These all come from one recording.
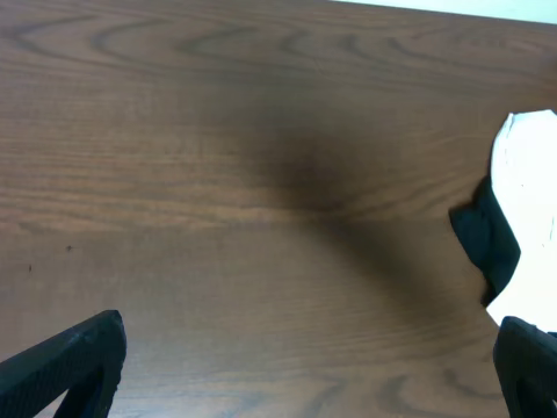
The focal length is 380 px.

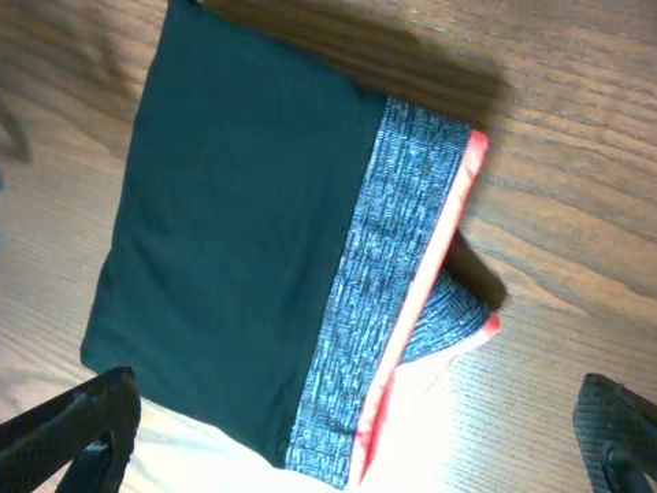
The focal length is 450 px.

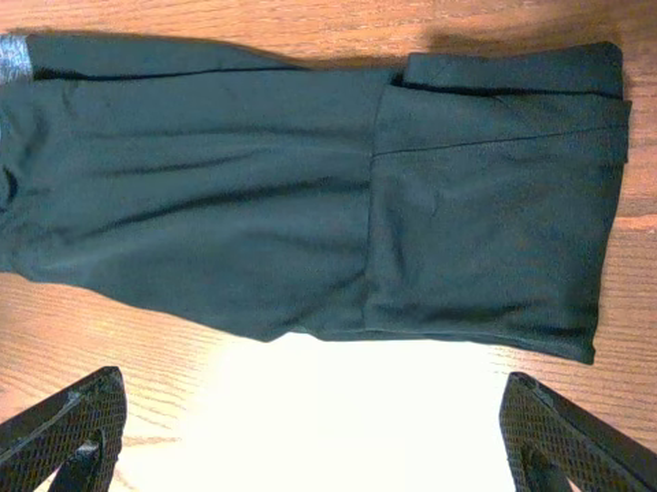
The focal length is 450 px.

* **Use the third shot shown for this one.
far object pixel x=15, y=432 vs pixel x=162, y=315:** pixel x=162, y=315
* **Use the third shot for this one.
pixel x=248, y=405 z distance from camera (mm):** 337
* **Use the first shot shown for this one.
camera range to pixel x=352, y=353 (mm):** 408
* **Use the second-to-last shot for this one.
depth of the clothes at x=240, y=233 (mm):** 221
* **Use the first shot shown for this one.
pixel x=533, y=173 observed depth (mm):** 481
